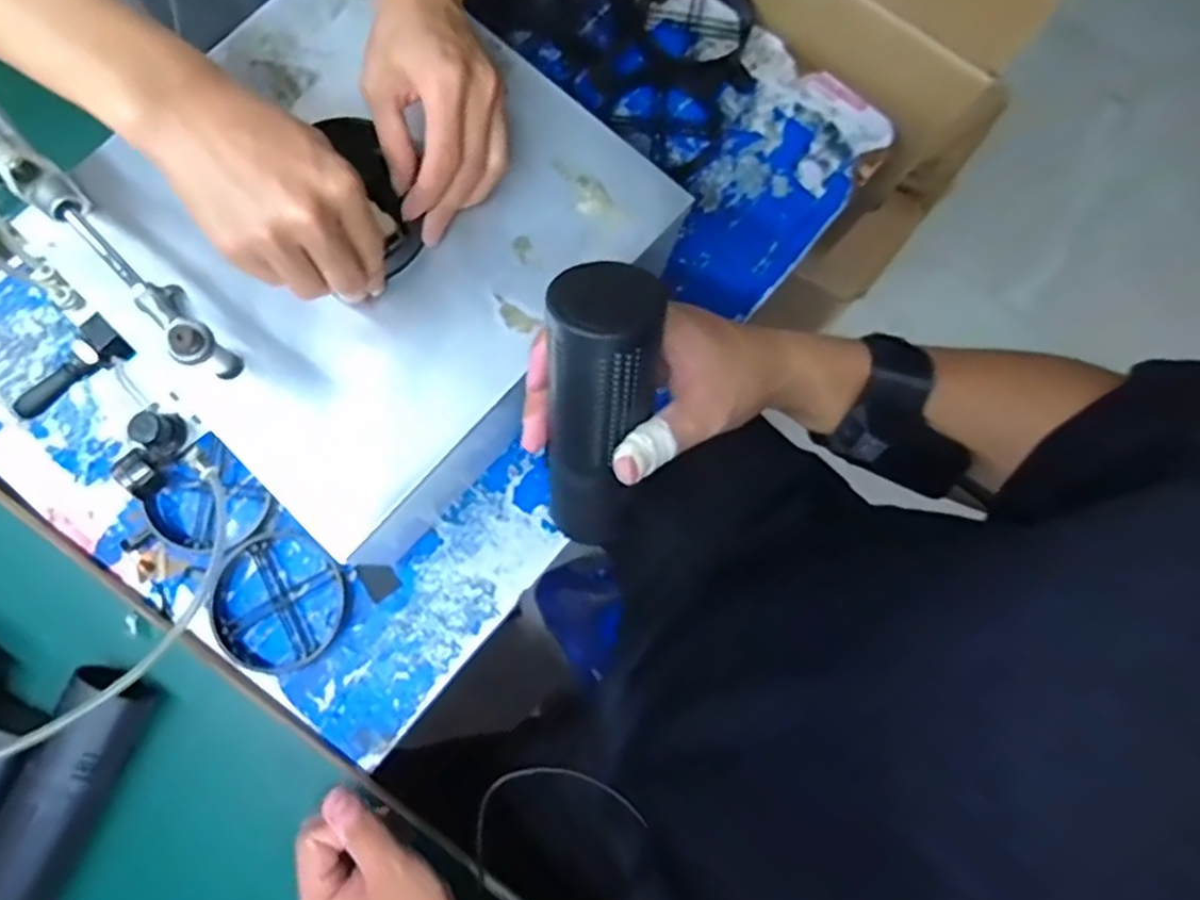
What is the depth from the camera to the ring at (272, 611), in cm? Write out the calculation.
Edge pixels: (280, 530), (280, 675)
Physical size parallel to the image plane ≈ 10.6 cm
Size in the image = 675 - 530 = 145 px
Focal length ≈ 750 px
Depth = focal length × physical size / size in the image = 750 × 10.6 / 145 = 54.8 cm
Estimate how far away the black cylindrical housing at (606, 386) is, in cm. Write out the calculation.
Edge pixels: (605, 262), (605, 545)
Physical size parallel to the image plane ≈ 14.5 cm
Size in the image = 545 - 262 = 283 px
Depth = focal length × physical size / size in the image = 750 × 14.5 / 283 = 38.4 cm
